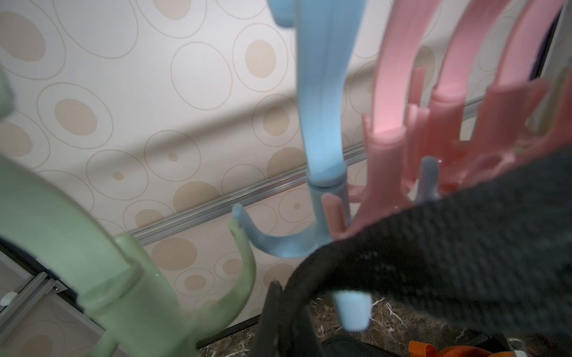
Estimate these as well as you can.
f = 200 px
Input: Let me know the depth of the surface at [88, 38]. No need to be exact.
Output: Somewhere near 303 mm.
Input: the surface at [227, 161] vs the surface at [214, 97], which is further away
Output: The surface at [227, 161] is farther.
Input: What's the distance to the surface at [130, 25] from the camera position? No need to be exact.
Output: Looks like 308 mm.
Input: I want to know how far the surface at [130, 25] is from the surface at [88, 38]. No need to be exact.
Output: About 64 mm, straight-line.
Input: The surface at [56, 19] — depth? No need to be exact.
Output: It's 287 mm away.
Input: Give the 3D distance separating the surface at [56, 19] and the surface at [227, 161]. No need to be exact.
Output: Best guess: 312 mm.
